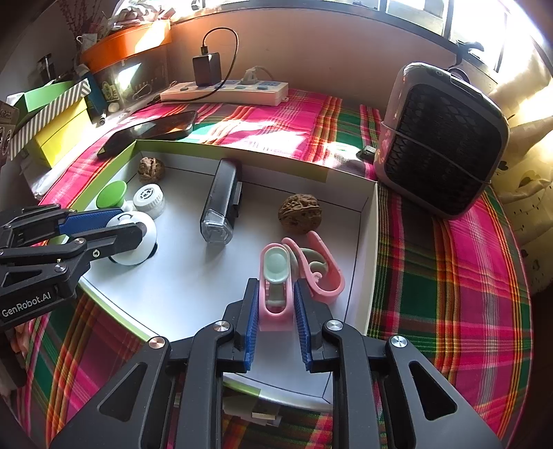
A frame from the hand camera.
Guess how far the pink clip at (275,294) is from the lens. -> 11.1 cm.
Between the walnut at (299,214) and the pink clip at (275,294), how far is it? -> Approximately 5.4 cm.
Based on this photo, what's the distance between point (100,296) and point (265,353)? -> About 13.0 cm apart.
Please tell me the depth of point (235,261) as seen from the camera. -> Roughly 14.2 cm.
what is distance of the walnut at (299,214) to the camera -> It's roughly 13.8 cm from the lens.
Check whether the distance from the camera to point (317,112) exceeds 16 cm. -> Yes.
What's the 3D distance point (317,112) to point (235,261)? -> 27.5 cm
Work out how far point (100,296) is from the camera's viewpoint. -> It's roughly 11.7 cm from the lens.
